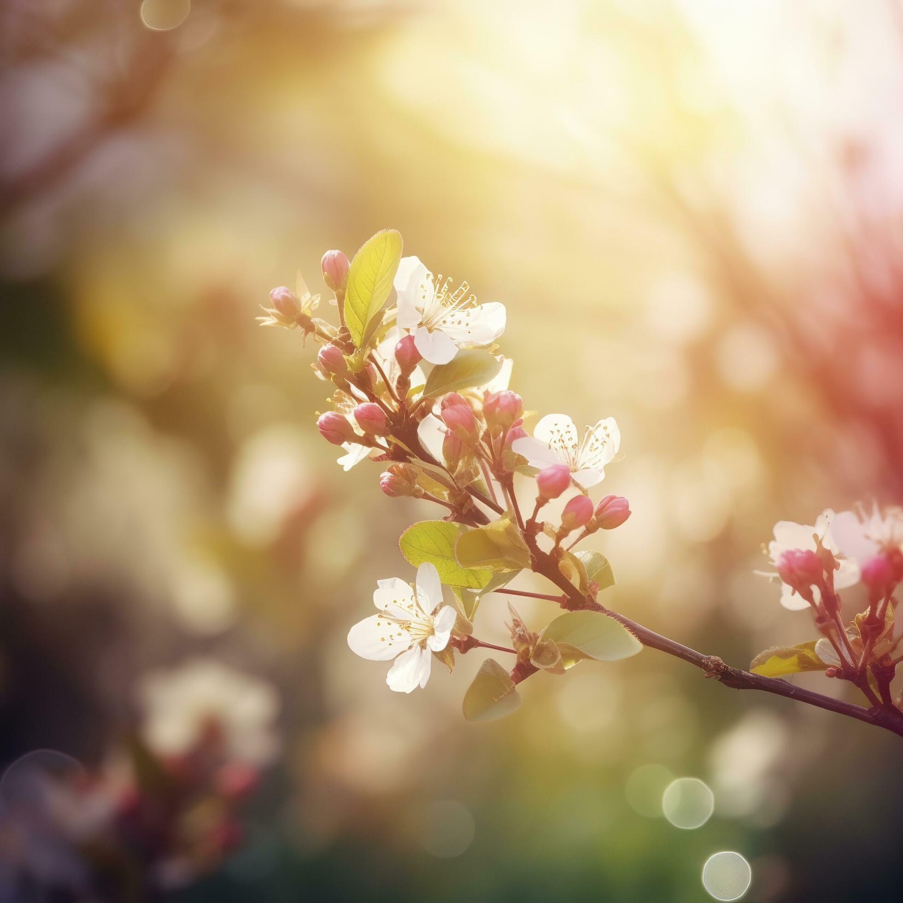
The spot at (523, 545) or the white flower petal located at (475, 324): which one is farther away from the camera?
That's the white flower petal located at (475, 324).

Where along the depth axis is the green leaf located at (370, 282), counting from the camera?
Estimated at 20.6 cm.

Give me the range from the camera to the spot at (291, 312).
I'd estimate 21.5 cm.

Distance between the green leaf located at (370, 282) and the white blossom located at (406, 629) please
Roughly 8.5 cm in a straight line.

what depth is the white blossom located at (406, 629) at
About 22.9 cm.

Depth of the spot at (461, 373) from the viewer?
The camera is 20.5 cm from the spot at (461, 373).

